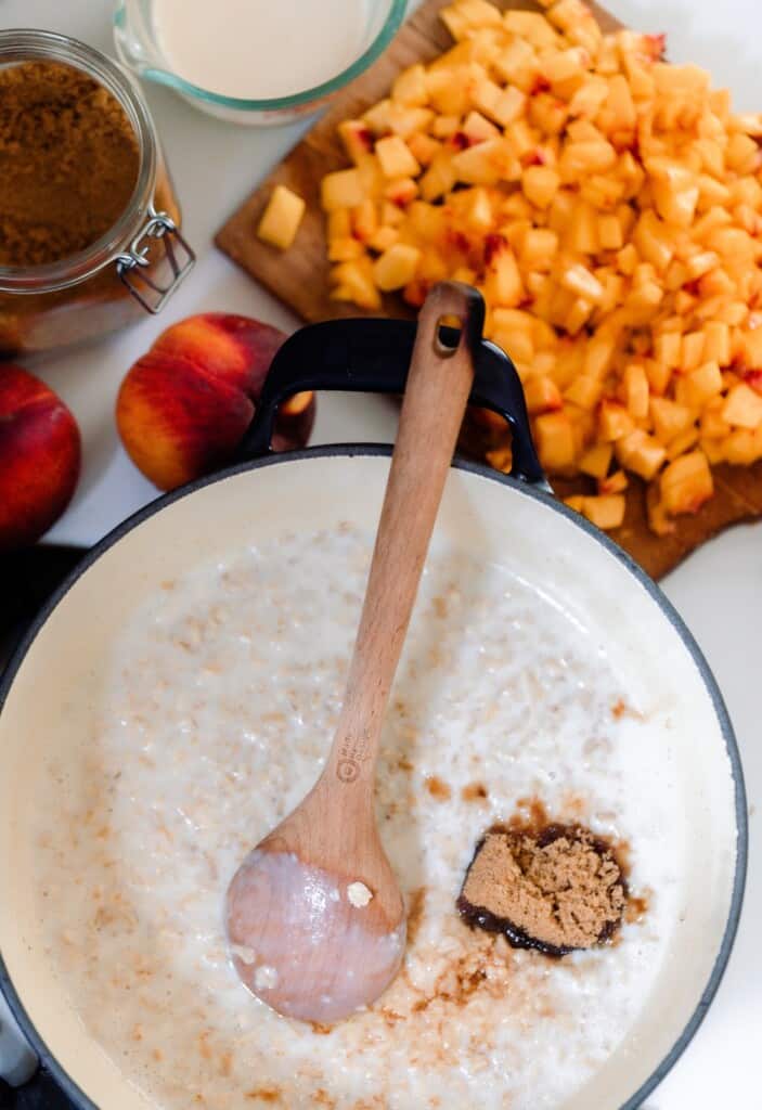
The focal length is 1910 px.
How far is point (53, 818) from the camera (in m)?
0.802
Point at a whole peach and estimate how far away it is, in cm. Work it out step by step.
Location: (203, 399)
Endpoints: (126, 448), (283, 338)
Apparent size = √((283 − 126)² + (448 − 338)²) = 192 px
Actual size ≈ 8.3 cm
Distance = focal length × actual size ÷ apparent size = 1910 × 8.3 ÷ 192 = 82.6 cm
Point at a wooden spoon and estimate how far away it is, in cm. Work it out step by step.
Location: (332, 838)
Endpoints: (293, 1016), (454, 283)
Apparent size = √((454 − 293)² + (1016 − 283)²) = 750 px
Actual size ≈ 30.3 cm
Distance = focal length × actual size ÷ apparent size = 1910 × 30.3 ÷ 750 = 77.2 cm
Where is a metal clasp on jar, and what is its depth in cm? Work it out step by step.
Location: (142, 262)
Endpoints: (143, 307), (167, 214)
Apparent size = √((167 − 143)² + (307 − 214)²) = 96 px
Actual size ≈ 4.1 cm
Distance = focal length × actual size ÷ apparent size = 1910 × 4.1 ÷ 96 = 81.6 cm
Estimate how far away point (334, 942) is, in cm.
77.4
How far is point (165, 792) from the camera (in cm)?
80.7
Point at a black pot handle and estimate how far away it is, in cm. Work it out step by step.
Location: (387, 373)
Endpoints: (272, 364), (522, 390)
Apparent size = √((522 − 272)² + (390 − 364)²) = 251 px
Actual size ≈ 9.6 cm
Distance = focal length × actual size ÷ apparent size = 1910 × 9.6 ÷ 251 = 73.1 cm
